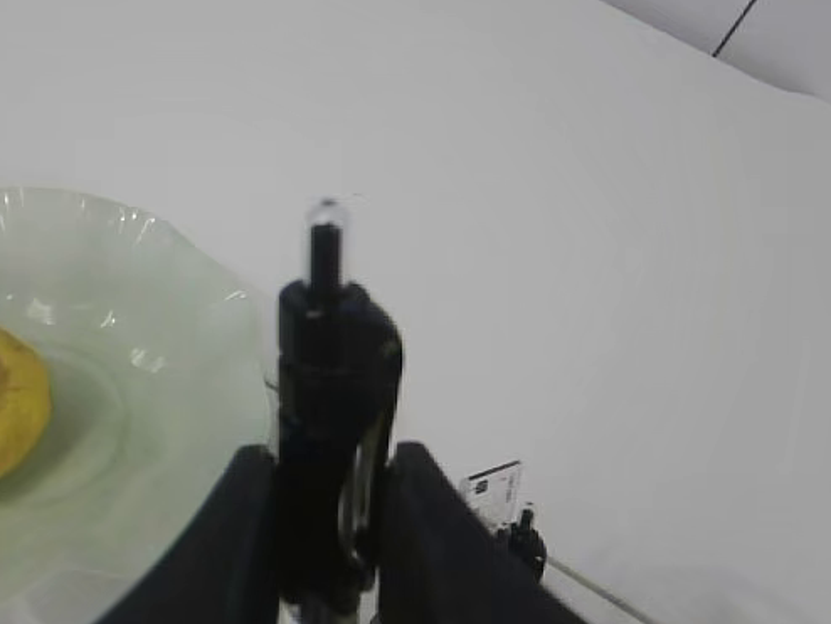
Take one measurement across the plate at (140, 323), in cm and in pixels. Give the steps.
Actual size ≈ 19.6 cm
Edges: (31, 189), (31, 584)
Size in pixels = 584 − 189 = 395 px
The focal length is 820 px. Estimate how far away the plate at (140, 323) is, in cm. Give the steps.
Depth = focal length × actual size / size in pixels = 820 × 19.6 / 395 = 40.7 cm
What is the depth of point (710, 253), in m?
0.615
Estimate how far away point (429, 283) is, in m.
0.533
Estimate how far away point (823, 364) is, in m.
0.567
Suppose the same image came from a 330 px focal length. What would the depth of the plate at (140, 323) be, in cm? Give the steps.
Depth = focal length × actual size / size in pixels = 330 × 19.6 / 395 = 16.4 cm
